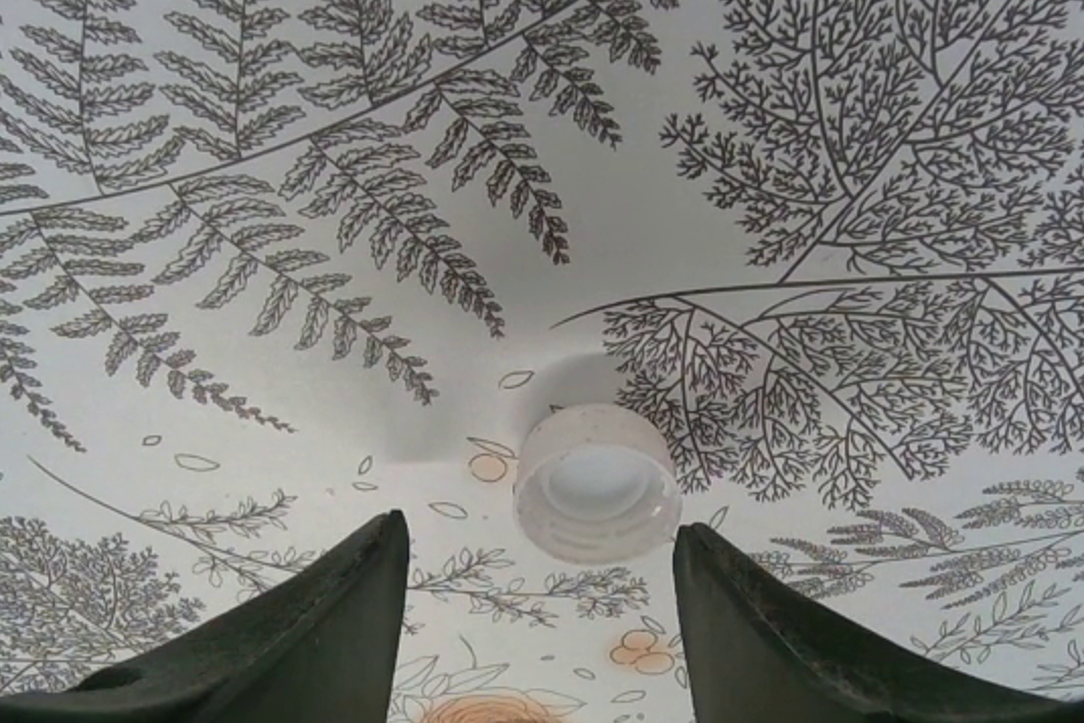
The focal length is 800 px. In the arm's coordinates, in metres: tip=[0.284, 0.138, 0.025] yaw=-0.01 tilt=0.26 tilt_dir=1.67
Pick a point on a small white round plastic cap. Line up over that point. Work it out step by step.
Small white round plastic cap: pixel (596, 495)
Where the gripper would land: (540, 521)
Error right in the image ≈ 0.011 m
Error up in the image ≈ 0.003 m
Image right, in the arm's axes = (cos(yaw), sin(yaw)) = (cos(-0.01), sin(-0.01)) = (1.000, -0.010)
Image up, in the arm's axes = (-sin(yaw), cos(yaw)) = (0.010, 1.000)
Move = error right × image right + error up × image up = 0.011 × (1.000, -0.010) + 0.003 × (0.010, 1.000) = (0.011, 0.003) m
New position = tip + move = (0.284, 0.138) + (0.011, 0.003) = (0.295, 0.141) m
Length of the move = √(0.011² + 0.003²) = 0.011 m
Already lined up (within 0.02 m)? 0.011 < 0.02, so yes
